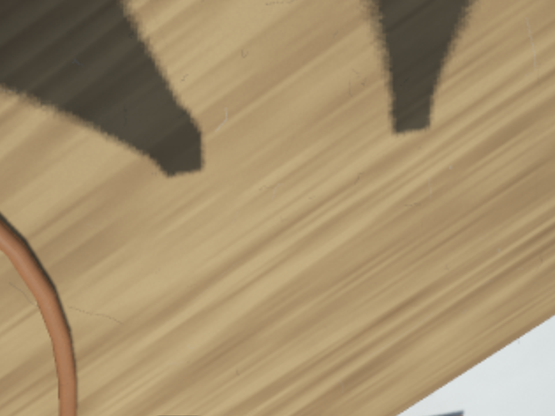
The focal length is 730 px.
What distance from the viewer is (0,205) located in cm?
19.2

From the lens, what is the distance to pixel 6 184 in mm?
189

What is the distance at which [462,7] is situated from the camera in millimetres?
186

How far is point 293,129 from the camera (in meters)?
0.197

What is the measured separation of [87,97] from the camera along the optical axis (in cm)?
18.0

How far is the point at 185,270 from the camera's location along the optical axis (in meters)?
0.218

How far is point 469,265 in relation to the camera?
0.797 feet

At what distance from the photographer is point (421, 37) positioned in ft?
0.618
